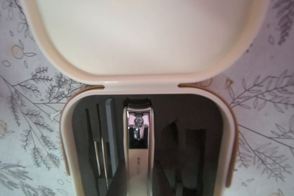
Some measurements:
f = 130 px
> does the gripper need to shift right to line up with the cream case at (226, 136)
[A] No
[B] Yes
B
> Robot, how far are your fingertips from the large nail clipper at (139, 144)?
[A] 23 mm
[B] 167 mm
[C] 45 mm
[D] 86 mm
A
